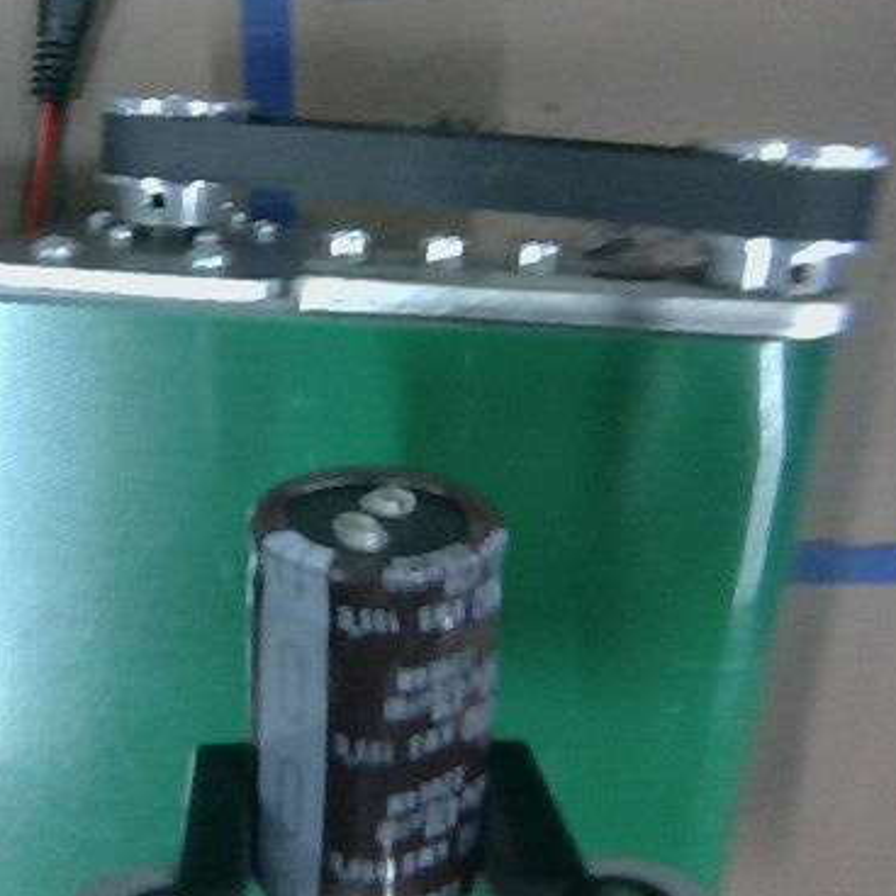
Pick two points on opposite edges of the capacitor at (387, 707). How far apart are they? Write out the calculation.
Physical span ≈ 2.8 cm
Opposite edges: (254, 707), (493, 707)
Span in pixels = 493 − 254 = 239 px
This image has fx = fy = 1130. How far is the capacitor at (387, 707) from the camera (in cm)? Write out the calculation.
Distance = focal length × physical span ÷ span in pixels = 1130 × 2.8 ÷ 239 = 13.2 cm
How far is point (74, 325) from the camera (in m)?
0.171
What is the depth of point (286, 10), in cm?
22.3
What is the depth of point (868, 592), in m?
0.244
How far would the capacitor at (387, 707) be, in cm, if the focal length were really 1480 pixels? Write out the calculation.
Distance = focal length × physical span ÷ span in pixels = 1480 × 2.8 ÷ 239 = 17.3 cm
